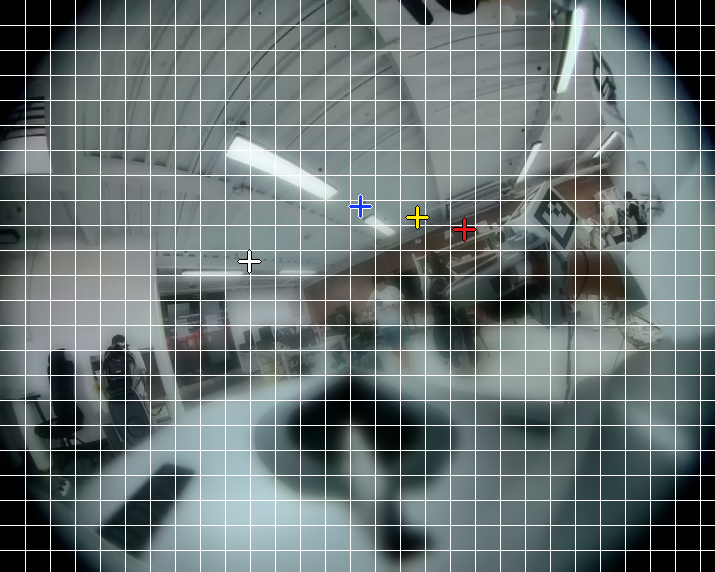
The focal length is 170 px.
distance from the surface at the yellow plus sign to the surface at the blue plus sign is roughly 1.67 meters
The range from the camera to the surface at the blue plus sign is 2.82 meters.
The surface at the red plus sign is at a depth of 3.33 meters.
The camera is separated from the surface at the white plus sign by 3.50 meters.
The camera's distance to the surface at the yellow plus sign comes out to 3.71 meters.
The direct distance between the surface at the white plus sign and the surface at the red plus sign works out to 4.96 meters.
